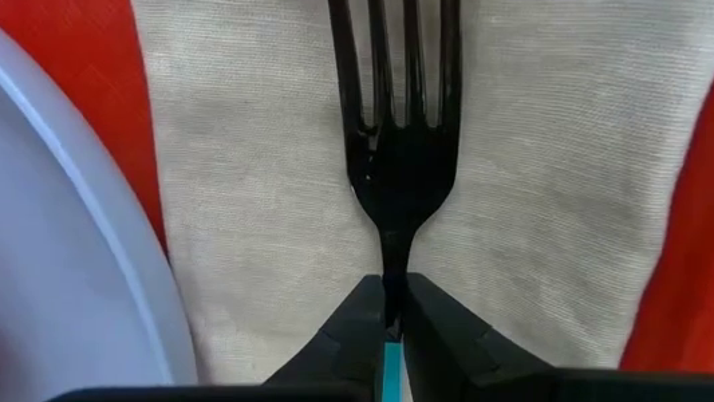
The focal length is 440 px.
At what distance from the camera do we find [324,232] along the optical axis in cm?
11.3

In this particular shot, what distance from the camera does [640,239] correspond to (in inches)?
3.66

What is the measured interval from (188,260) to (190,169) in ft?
0.09

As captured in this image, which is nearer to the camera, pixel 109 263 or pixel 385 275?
pixel 385 275

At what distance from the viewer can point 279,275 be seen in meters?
0.12

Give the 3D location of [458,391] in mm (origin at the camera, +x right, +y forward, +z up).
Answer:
(14, 60, -27)

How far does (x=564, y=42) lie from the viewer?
3.50 inches

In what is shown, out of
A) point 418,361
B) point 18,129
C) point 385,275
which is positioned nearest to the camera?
point 418,361

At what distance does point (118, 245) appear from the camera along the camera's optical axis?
9.5cm

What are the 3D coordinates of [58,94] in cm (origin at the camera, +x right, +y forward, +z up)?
(-7.1, 10.0, 2.5)

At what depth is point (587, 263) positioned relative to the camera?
98 mm

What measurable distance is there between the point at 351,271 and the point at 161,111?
66 millimetres

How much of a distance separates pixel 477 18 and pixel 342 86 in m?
0.03

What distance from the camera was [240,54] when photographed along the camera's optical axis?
0.350ft

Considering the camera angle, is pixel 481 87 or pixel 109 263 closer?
pixel 481 87

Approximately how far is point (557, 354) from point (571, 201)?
0.04 meters

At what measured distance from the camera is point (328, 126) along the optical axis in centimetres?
10.6

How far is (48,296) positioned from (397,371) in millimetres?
122

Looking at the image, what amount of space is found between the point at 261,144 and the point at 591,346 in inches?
3.70

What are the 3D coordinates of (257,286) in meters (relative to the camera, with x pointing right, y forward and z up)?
(-0.028, 0.122, -0.024)

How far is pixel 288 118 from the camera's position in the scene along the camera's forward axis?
108mm

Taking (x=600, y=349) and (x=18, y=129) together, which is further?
(x=18, y=129)

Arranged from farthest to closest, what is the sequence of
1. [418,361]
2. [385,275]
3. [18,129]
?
1. [18,129]
2. [385,275]
3. [418,361]
